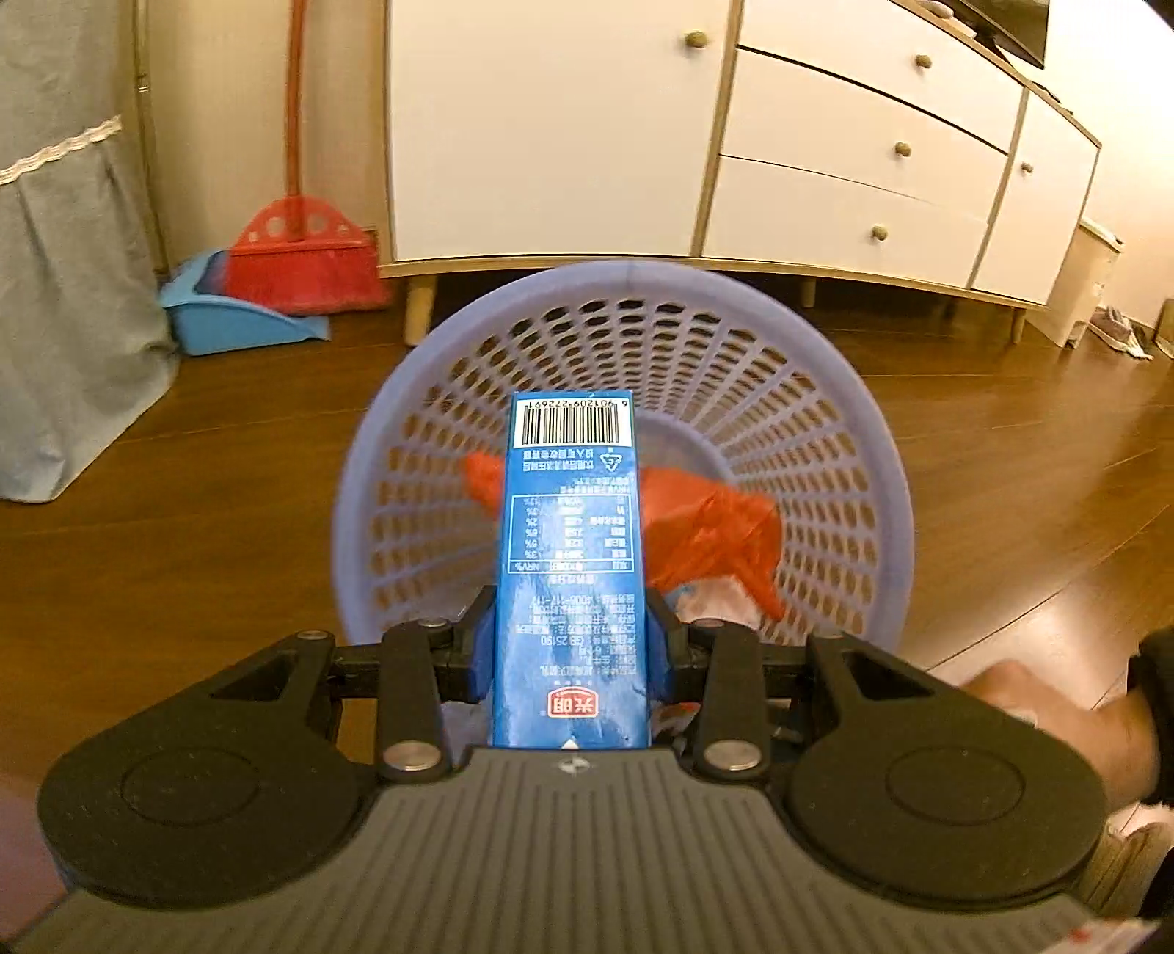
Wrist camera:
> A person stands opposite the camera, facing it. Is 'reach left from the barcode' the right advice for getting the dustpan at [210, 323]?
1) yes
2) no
2) no
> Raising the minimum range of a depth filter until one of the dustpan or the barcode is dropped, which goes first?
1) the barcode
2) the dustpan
1) the barcode
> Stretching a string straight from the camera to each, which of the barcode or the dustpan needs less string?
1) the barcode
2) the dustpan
1) the barcode
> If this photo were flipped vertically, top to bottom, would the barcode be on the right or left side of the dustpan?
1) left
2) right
2) right
